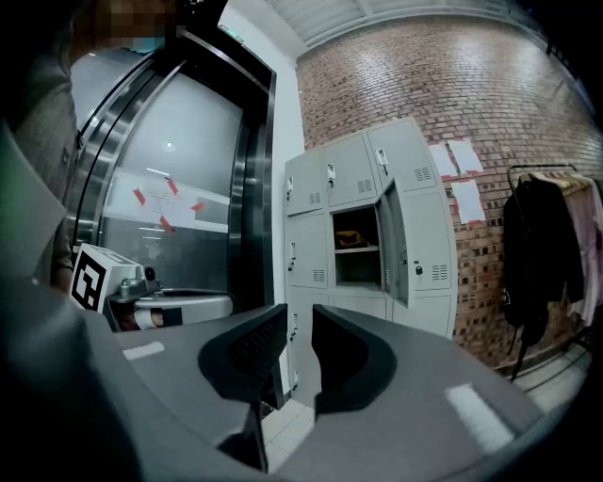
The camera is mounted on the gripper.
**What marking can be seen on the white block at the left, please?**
A black-and-white square marker pattern

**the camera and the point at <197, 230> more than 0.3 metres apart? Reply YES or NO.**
YES

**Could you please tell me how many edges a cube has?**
Twelve edges

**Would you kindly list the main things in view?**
Lockers, clothes rack, hanging clothes, glass door, taped papers, brick wall, black gripper jaws

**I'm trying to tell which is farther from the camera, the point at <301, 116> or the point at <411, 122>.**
It's the point at <301, 116>.

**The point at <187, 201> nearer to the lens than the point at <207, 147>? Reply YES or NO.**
YES

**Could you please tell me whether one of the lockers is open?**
Yes, one of the lockers is open.

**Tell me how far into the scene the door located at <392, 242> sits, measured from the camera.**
Depth: 0.487 metres.

